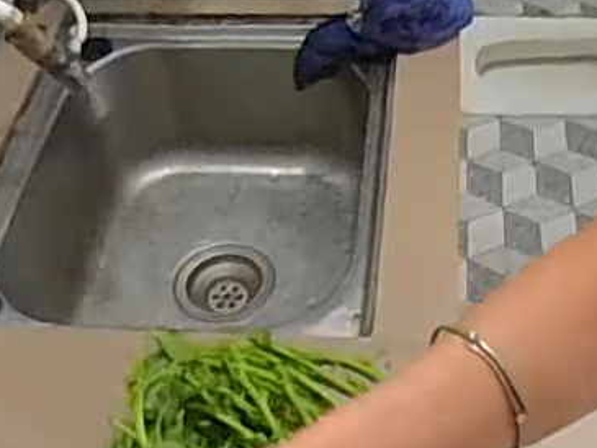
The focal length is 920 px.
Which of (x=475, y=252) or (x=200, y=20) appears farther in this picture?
(x=475, y=252)

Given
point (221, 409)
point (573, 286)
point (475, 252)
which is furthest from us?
point (475, 252)

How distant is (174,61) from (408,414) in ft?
2.412

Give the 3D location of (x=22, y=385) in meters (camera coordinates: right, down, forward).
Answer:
(-0.233, 0.137, 0.800)

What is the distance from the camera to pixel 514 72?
89.96 inches

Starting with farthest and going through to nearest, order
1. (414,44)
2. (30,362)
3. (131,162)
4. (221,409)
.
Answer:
(131,162) > (414,44) > (30,362) > (221,409)

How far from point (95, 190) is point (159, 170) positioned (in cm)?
7.6

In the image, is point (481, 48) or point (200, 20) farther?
point (481, 48)

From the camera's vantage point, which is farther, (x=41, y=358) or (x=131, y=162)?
(x=131, y=162)

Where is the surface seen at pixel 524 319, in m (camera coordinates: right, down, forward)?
(0.096, 0.041, 0.383)

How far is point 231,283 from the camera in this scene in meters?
1.031

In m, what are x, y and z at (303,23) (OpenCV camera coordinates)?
(0.006, -0.218, 1.011)

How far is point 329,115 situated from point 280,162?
83 mm

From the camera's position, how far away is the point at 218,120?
42.41 inches

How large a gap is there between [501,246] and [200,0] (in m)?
0.969

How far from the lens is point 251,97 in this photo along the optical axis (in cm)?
105.6

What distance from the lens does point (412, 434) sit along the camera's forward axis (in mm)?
356

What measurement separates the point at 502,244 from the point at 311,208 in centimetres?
82.3

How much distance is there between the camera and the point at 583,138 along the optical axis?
6.430 ft

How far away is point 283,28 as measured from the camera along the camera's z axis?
1011 mm

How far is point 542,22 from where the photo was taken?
2323 mm

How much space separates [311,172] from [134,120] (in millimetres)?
208

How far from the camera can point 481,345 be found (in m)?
0.381
